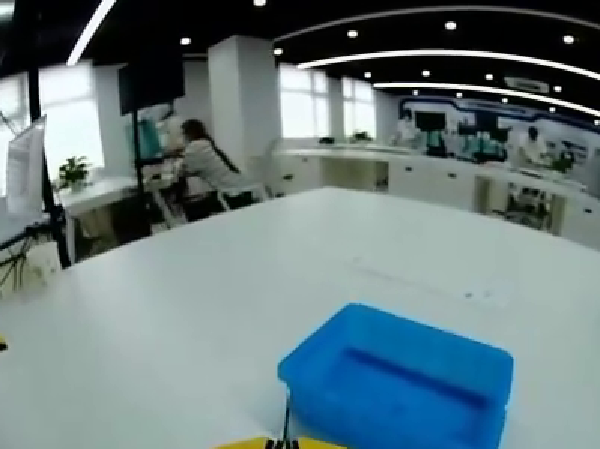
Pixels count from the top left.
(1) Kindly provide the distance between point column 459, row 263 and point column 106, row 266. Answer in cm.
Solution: Approx. 68 cm
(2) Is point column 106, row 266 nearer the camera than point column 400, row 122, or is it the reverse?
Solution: Point column 106, row 266
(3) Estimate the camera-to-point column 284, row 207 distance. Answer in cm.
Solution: Approx. 92 cm
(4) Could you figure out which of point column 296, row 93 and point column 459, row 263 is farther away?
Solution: Point column 296, row 93
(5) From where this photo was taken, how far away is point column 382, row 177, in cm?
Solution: Approx. 417 cm
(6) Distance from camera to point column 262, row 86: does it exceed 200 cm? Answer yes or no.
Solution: Yes
